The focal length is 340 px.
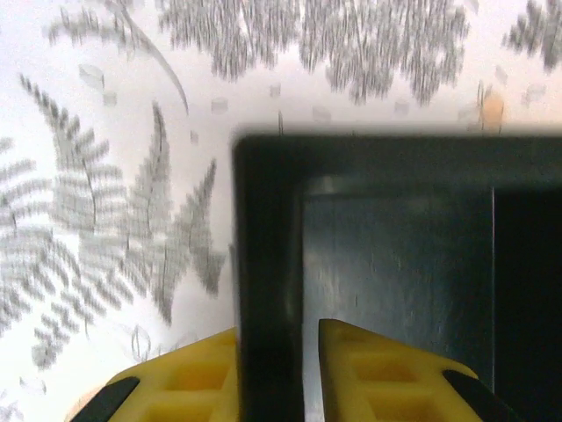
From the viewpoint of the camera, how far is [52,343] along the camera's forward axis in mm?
119

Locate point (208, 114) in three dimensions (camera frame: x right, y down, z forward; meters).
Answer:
(-0.027, -0.035, 0.124)

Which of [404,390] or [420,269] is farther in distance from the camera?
[420,269]

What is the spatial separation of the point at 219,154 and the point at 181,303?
5.7 cm

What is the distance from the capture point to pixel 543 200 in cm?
12.3

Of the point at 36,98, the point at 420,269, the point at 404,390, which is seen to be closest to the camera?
the point at 404,390

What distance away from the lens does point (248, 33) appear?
125 millimetres

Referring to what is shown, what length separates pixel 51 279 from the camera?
0.388 feet

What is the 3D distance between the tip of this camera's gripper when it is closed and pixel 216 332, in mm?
46

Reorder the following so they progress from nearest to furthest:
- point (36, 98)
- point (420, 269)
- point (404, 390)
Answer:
point (404, 390)
point (36, 98)
point (420, 269)

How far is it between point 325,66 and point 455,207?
0.248ft

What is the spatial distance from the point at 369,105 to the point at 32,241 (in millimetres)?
132

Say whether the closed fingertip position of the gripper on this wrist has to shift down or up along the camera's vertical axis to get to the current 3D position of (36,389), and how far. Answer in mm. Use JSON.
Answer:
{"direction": "down", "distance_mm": 28}

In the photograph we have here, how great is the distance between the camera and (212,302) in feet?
0.42

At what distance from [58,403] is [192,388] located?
0.09 metres

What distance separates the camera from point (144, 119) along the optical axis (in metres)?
0.12

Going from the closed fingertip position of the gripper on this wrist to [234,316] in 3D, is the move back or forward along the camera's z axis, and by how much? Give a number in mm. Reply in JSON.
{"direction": "forward", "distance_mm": 35}

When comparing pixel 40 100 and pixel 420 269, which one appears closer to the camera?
pixel 40 100

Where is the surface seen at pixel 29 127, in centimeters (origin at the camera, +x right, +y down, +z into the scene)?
(-8.6, -2.9, 11.5)

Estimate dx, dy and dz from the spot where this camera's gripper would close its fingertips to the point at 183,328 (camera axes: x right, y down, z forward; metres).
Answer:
(-0.039, 0.009, 0.033)

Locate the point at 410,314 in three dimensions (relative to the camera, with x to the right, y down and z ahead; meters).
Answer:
(0.050, 0.041, 0.136)

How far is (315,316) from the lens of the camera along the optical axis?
0.13 metres

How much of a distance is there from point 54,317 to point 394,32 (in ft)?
0.54

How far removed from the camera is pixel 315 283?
0.425 feet

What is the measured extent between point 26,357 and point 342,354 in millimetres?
114

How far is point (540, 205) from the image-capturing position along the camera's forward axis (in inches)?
4.87

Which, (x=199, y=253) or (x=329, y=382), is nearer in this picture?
(x=329, y=382)
